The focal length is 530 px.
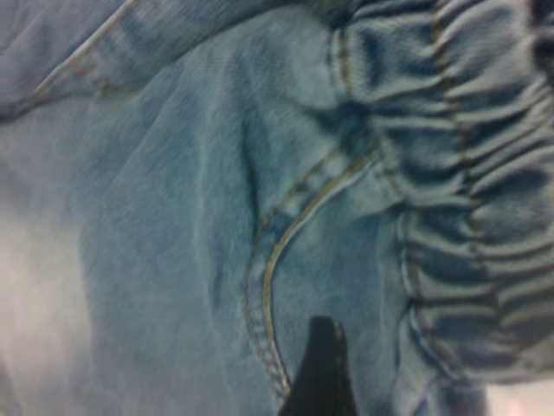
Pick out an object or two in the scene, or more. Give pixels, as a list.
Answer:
- waistband (467,199)

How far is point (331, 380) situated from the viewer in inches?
3.72

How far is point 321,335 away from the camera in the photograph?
11.2cm
